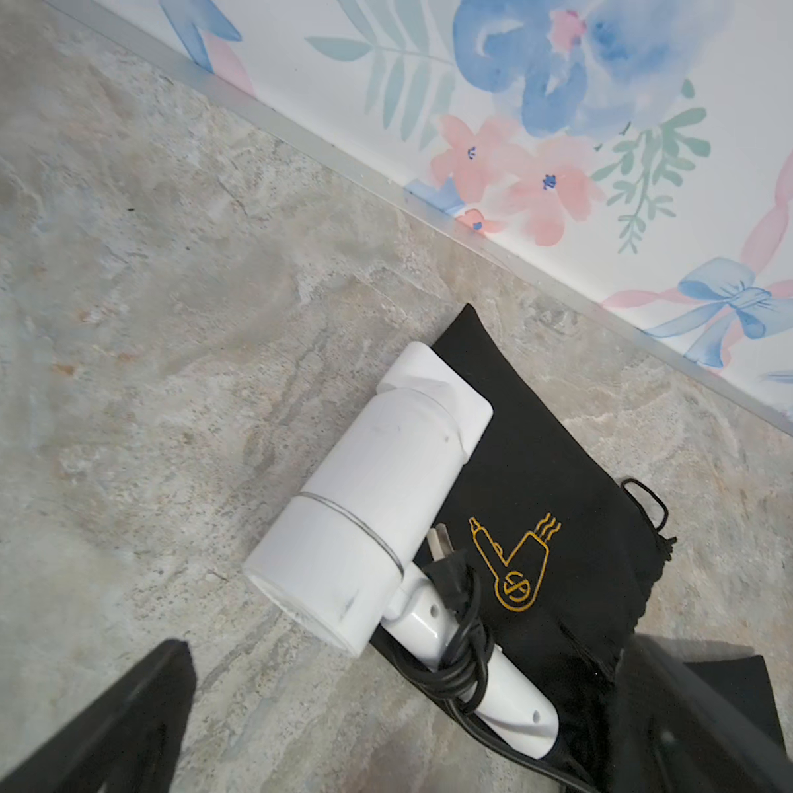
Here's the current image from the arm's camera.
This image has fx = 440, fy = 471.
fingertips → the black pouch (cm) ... 25.2
